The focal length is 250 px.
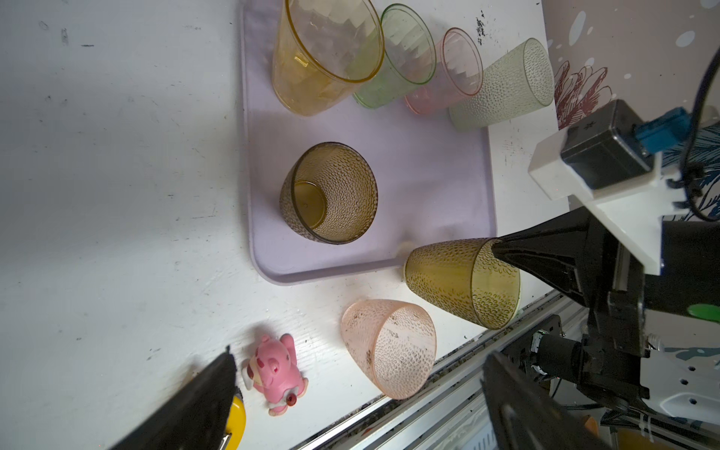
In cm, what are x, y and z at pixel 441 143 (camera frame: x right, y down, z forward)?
(12.3, -10.6, 37.9)

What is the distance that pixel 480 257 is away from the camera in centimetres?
23.5

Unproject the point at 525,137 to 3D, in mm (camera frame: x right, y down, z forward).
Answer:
(344, -158, 522)

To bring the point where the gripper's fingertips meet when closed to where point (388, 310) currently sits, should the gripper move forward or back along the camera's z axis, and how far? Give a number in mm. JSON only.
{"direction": "forward", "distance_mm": 123}

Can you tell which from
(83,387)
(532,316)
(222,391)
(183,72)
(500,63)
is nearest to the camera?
(222,391)

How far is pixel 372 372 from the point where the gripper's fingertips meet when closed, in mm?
123

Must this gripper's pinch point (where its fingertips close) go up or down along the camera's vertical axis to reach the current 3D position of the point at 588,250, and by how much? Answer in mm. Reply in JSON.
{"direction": "up", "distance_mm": 31}

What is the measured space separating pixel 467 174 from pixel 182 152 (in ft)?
1.23

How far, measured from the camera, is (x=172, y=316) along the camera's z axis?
7.84 inches

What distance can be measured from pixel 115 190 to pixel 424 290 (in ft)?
0.92

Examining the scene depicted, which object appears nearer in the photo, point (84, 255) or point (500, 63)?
point (84, 255)

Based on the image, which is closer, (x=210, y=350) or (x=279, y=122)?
(x=210, y=350)

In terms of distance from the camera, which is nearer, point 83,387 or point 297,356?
point 83,387

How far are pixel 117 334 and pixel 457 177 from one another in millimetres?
411

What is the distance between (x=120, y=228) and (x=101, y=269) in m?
0.03

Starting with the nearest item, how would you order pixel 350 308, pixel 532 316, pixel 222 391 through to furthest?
pixel 222 391 → pixel 350 308 → pixel 532 316

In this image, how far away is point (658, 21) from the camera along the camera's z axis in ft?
1.65

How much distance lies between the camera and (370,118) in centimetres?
31.3

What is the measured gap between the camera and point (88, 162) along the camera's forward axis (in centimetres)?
18.1

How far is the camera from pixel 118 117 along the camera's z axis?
19.1cm

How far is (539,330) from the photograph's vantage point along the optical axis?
47.1 centimetres

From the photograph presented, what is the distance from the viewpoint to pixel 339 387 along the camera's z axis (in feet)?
0.88

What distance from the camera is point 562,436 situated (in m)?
0.06

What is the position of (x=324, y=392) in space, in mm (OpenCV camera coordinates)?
(-35, 167, 260)

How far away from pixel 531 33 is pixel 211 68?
68.0cm

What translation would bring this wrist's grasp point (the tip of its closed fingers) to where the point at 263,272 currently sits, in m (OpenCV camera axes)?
(-0.086, -0.006, 0.138)

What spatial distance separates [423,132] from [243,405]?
351 millimetres
